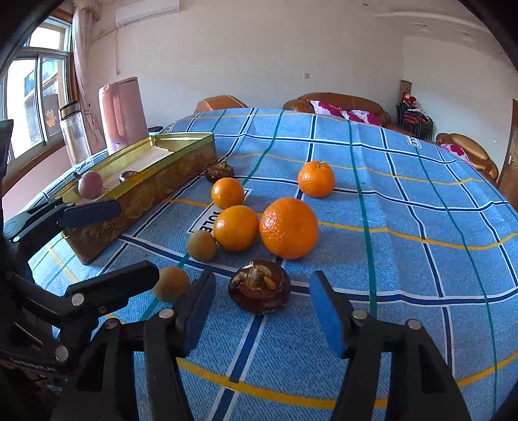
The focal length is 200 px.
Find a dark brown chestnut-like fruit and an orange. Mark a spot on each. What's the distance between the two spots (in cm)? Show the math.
Dark brown chestnut-like fruit: pixel (259, 287), depth ≈ 11.6 cm
Orange: pixel (288, 225), depth ≈ 14.1 cm
Difference in the image plane ≈ 4.2 cm
Depth difference = 14.1 − 11.6 = 2.5 cm
Straight-line distance = √(difference in the image plane² + depth difference²) = √(4.2² + 2.5²) = 4.9 cm
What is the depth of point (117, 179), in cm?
30.1
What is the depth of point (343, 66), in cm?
222.2
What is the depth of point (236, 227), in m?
0.153
